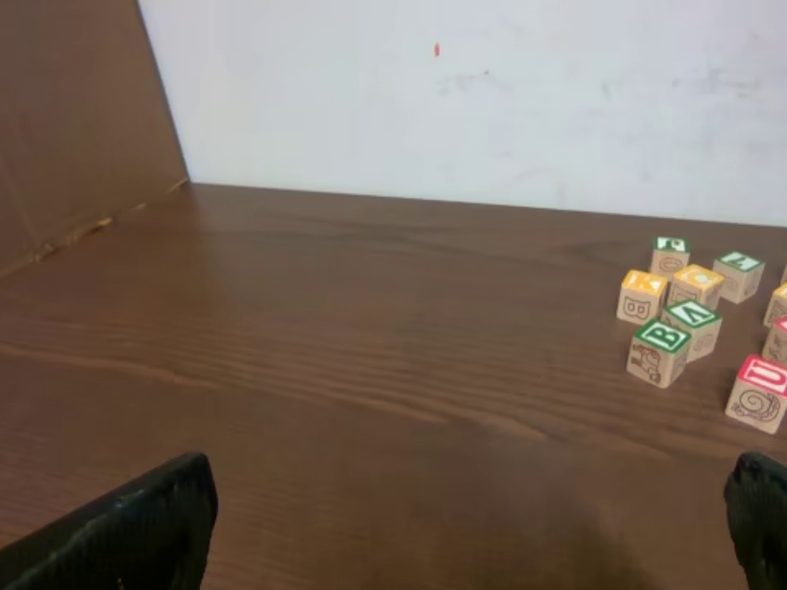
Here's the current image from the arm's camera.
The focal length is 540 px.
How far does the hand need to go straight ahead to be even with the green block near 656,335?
9.4in
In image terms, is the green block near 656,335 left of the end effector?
No
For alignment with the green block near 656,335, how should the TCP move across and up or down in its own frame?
Right 5.0in, then down 4.3in
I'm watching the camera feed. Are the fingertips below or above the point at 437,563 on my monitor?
Above
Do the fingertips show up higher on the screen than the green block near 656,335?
No
